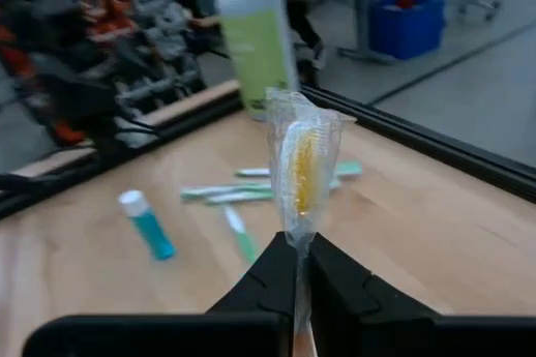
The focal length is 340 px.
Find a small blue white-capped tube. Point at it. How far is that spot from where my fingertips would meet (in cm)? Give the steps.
Where the fingertips would meet: pixel (296, 245), depth ~ 10.9 cm
Small blue white-capped tube: pixel (132, 201), depth ~ 35.4 cm
Ahead = object depth - fingertip depth = 35.4 - 10.9 = 24.5 cm
Right of the fingertips ~ -14.9 cm
Down from the fingertips ~ -0.5 cm
Straight-line distance = sqrt(ahead**2 + right**2 + down**2) = sqrt(24.5**2 + (-14.9)**2 + (-0.5)**2) = 28.7 cm
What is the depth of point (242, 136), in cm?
59.0
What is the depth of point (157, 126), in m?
0.646
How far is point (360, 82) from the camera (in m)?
2.601
